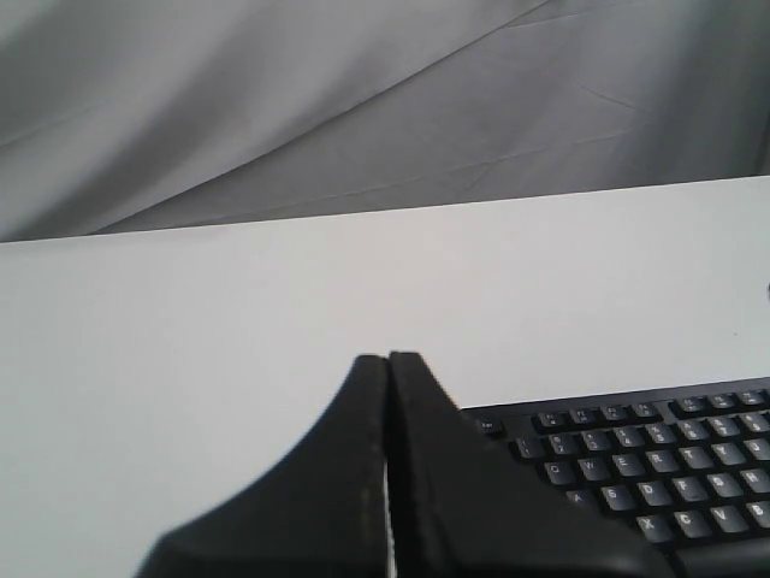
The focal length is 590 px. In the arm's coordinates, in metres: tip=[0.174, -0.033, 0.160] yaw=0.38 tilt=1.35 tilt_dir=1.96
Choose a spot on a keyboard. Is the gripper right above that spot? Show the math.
Keyboard: at (650, 464)
Going straight down, the gripper lands: below the image
Offset right in the image: about 0.137 m
Offset up in the image: about 0.127 m
Image right, in the arm's axes = (cos(yaw), sin(yaw)) = (cos(0.38), sin(0.38)) = (0.929, 0.371)
Image up, in the arm's axes = (-sin(yaw), cos(yaw)) = (-0.371, 0.929)
Move = offset right * image right + offset up * image up = 0.137 * (0.929, 0.371) + 0.127 * (-0.371, 0.929) = (0.080, 0.169) m
Goal = tip + move = (0.174, -0.033) + (0.080, 0.169) = (0.254, 0.136) m
Length of the move = sqrt(0.080^2 + 0.169^2) = 0.187 m
Lined up (within 0.02 m)? 0.187 >= 0.02, so no
